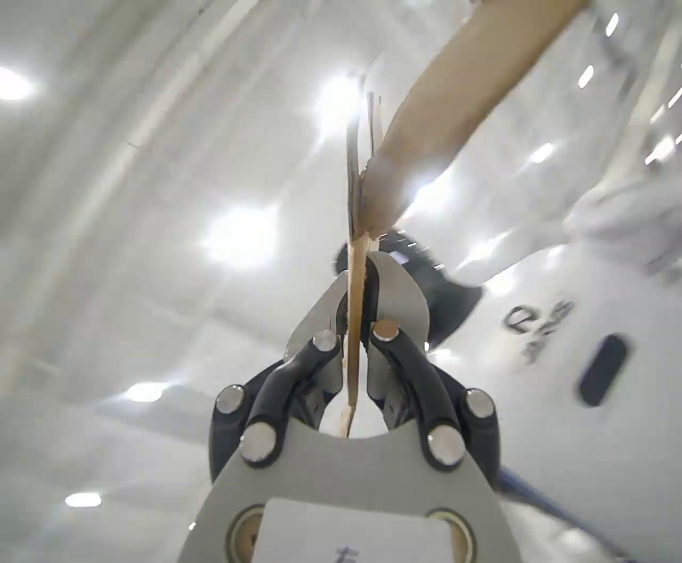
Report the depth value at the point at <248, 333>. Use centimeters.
417.7

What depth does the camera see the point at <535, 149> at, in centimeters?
356.0

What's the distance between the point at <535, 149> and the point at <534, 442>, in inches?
176.7

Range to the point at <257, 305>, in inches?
162.6

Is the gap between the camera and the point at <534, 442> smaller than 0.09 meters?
no

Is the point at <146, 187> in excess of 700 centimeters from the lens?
no

